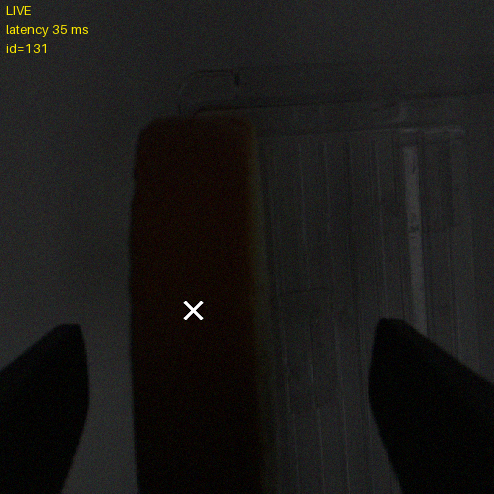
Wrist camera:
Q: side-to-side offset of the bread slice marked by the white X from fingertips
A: Left: 0.005 metres
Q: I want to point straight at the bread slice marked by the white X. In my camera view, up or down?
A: Up
